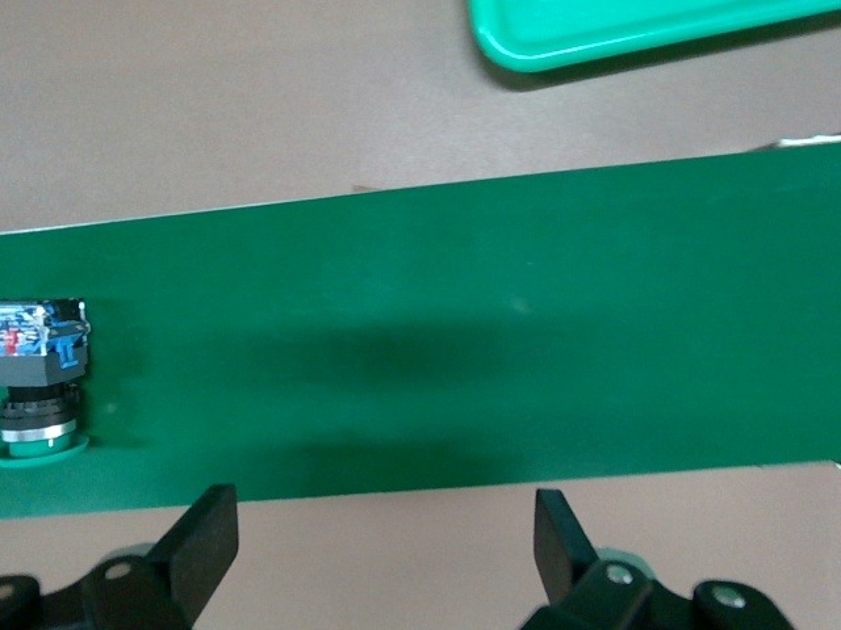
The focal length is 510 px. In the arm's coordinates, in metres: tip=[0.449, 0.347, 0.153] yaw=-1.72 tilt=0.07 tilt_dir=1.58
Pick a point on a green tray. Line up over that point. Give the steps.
Green tray: pixel (530, 36)
Where the gripper would land: (411, 418)
Gap right in the image: about 0.064 m
Gap up in the image: about 0.200 m
Image right, in the arm's axes = (cos(yaw), sin(yaw)) = (cos(-1.72), sin(-1.72)) = (-0.149, -0.989)
Image up, in the arm's axes = (-sin(yaw), cos(yaw)) = (0.989, -0.149)
Move = gap right * image right + gap up * image up = 0.064 * (-0.149, -0.989) + 0.200 * (0.989, -0.149) = (0.188, -0.093) m
New position = tip + move = (0.449, 0.347) + (0.188, -0.093) = (0.637, 0.254) m
Distance to move = sqrt(0.188^2 + (-0.093)^2) = 0.210 m
Lined up before the move (within 0.02 m)? 0.210 >= 0.02, so no
